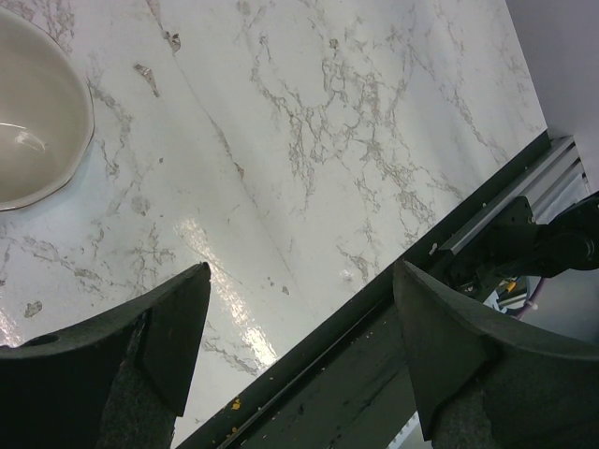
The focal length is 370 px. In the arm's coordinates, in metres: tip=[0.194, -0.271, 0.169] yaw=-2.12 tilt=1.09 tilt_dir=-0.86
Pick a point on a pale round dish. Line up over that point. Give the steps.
Pale round dish: pixel (47, 109)
Spot straight below the gripper: (198, 272)
Gap right in the picture ≈ -0.100 m
Gap up in the picture ≈ 0.087 m
Picture right, in the arm's axes = (cos(yaw), sin(yaw)) = (cos(-2.12), sin(-2.12)) = (-0.522, -0.853)
Picture up, in the arm's axes = (-sin(yaw), cos(yaw)) = (0.853, -0.522)
Move = gap right × picture right + gap up × picture up = -0.100 × (-0.522, -0.853) + 0.087 × (0.853, -0.522) = (0.126, 0.040) m
New position = tip + move = (0.194, -0.271) + (0.126, 0.040) = (0.320, -0.231) m
Distance to move = √(0.126² + 0.040²) = 0.132 m
Lined up to begin with (within 0.02 m)? 0.132 ≥ 0.02, so no
